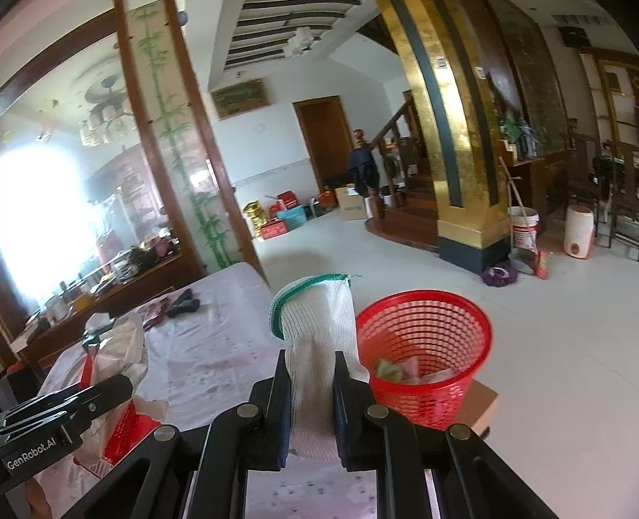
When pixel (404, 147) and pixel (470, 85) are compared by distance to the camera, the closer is pixel (470, 85).
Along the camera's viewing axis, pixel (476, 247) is 6 feet out.
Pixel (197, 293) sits 3 feet from the camera.
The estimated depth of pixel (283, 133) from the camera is 15 feet.
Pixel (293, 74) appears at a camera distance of 14 feet.
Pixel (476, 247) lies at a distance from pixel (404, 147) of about 6 feet.
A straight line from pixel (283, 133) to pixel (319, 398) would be 16 feet long.
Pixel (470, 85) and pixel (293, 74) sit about 13 feet from each other.
